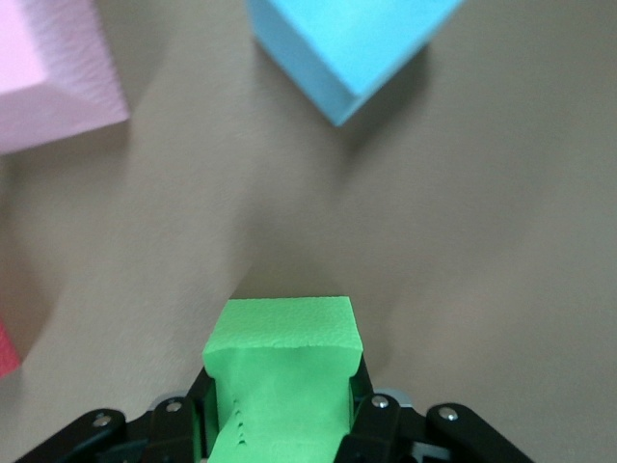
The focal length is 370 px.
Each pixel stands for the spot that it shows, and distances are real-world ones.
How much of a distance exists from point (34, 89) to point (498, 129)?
19.4cm

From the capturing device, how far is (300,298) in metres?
0.18

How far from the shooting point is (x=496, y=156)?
185 millimetres

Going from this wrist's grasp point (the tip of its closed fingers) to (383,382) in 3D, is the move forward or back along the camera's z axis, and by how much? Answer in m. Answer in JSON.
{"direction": "forward", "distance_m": 0.032}

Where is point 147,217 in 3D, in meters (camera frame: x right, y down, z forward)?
(-0.079, -0.008, 0.181)

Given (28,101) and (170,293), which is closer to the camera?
(28,101)

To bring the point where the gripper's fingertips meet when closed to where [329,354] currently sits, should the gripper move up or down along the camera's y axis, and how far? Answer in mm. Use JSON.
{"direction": "up", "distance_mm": 19}

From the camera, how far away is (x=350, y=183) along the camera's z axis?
0.18 metres

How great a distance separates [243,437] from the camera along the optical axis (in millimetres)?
129

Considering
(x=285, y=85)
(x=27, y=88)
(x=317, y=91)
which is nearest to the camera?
(x=27, y=88)

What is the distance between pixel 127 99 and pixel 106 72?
1.6cm

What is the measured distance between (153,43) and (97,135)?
50 millimetres

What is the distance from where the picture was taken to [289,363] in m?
0.13

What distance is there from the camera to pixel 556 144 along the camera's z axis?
0.609ft

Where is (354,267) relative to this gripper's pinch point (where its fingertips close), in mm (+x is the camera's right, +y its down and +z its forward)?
(33, -42, 24)

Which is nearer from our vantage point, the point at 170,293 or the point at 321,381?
the point at 321,381

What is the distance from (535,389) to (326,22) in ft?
0.69

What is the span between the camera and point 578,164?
7.37 inches

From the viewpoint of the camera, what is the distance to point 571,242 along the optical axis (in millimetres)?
192

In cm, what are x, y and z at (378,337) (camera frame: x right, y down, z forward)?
(3.5, 5.4, 19.3)

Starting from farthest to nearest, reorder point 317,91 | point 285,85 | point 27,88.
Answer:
point 285,85 > point 317,91 > point 27,88

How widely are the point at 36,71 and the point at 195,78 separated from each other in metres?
0.07

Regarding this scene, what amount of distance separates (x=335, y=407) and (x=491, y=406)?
0.395 ft

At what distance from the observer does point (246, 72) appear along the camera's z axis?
0.574ft

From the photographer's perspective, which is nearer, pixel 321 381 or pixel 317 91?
pixel 321 381

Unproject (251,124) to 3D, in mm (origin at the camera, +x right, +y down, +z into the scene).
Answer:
(-28, -52, 178)

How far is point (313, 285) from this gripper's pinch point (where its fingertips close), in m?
0.04
